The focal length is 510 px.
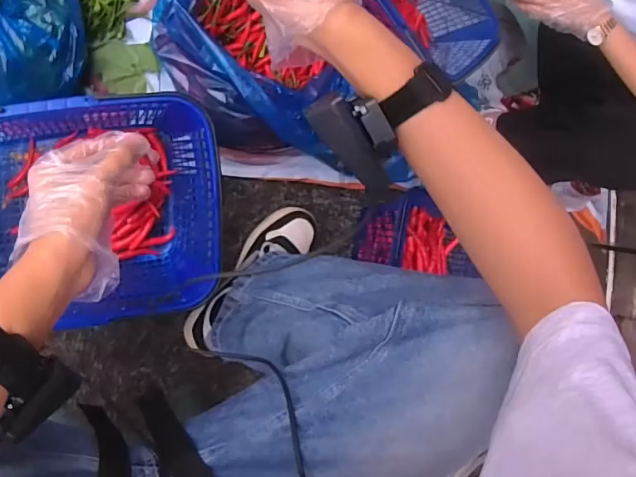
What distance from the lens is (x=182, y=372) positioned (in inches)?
30.29

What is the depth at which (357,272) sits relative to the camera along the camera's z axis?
619 millimetres

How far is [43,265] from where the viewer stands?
1.040 feet

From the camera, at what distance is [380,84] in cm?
32.4

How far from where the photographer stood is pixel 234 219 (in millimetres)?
792

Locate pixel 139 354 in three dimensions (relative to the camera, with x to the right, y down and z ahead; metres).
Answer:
(-0.272, 0.177, 0.736)

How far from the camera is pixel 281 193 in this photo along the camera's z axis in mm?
838

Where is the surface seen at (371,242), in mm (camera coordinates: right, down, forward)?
(97, 6, 922)

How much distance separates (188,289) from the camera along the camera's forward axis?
1.763 feet

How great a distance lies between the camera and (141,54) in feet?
2.286

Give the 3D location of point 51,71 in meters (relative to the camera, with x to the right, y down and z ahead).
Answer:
(-0.323, -0.226, 0.564)

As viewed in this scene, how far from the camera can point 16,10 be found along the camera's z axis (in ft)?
1.688

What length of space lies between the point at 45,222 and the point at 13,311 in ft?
0.250
